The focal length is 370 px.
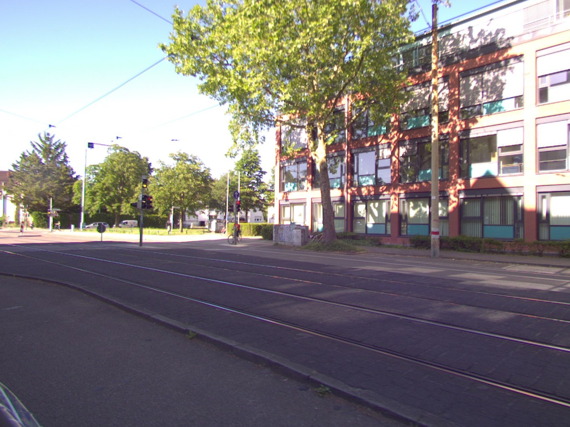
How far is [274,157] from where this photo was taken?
3159 cm

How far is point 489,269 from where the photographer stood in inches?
529

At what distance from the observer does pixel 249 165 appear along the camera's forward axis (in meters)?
47.6

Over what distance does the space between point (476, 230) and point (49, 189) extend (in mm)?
71583

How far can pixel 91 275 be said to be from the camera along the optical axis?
9.87 meters

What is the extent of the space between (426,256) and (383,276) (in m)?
8.52

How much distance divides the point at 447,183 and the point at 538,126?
197 inches

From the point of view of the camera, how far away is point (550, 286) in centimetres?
880

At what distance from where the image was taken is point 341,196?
26.2 m

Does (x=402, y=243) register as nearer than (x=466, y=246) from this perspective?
No

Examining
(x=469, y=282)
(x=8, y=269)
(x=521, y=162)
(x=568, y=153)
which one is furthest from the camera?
(x=521, y=162)

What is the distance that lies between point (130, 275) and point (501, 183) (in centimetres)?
1754

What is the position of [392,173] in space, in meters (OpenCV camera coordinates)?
(8.20, -2.96, 28.07)

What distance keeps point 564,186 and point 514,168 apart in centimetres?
254

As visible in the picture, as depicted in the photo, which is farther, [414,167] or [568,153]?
[414,167]

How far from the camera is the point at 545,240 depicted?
17276 mm

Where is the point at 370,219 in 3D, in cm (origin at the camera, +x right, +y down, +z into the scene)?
(581, 37, 2494)

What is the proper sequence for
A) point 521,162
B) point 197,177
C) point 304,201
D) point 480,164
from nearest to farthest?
point 521,162
point 480,164
point 304,201
point 197,177

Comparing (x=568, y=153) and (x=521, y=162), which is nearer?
(x=568, y=153)

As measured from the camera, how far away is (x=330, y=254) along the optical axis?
1948 cm

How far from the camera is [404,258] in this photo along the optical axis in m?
17.8

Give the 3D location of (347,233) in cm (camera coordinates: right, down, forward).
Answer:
(436, 130, 2550)

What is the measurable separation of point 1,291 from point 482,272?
13.2 m
